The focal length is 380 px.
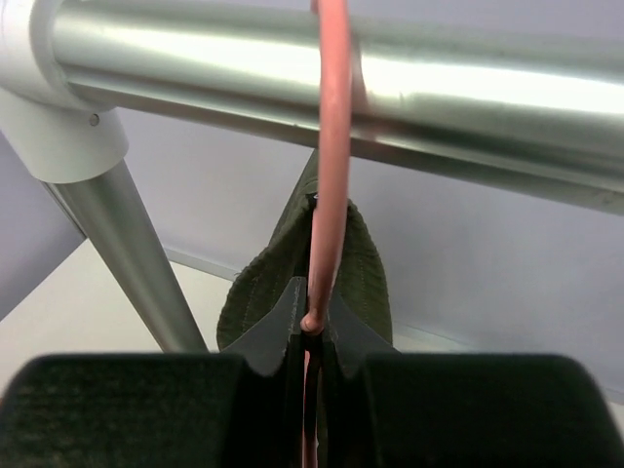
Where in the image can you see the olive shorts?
[366, 278]

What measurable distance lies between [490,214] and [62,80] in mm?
390

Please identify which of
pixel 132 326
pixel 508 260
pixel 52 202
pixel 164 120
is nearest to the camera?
pixel 508 260

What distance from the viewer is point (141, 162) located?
1.868ft

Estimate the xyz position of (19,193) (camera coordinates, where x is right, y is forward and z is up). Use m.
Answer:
(-0.516, 0.658, 0.078)

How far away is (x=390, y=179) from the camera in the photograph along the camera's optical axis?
41.2cm

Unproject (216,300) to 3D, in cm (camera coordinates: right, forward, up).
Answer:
(-17.0, 65.5, -10.7)

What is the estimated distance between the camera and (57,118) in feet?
0.321

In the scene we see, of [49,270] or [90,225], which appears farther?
[49,270]

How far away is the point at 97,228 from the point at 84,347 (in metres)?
0.590

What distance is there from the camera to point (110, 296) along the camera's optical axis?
66.9 centimetres

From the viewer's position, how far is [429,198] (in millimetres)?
411

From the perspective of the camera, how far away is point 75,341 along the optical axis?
611 millimetres

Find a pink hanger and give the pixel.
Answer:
(331, 146)

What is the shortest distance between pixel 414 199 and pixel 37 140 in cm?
36.8

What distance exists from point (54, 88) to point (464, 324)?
565 mm

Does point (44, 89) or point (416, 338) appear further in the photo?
point (416, 338)

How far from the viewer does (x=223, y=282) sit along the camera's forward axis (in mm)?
681

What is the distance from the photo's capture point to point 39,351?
601 millimetres
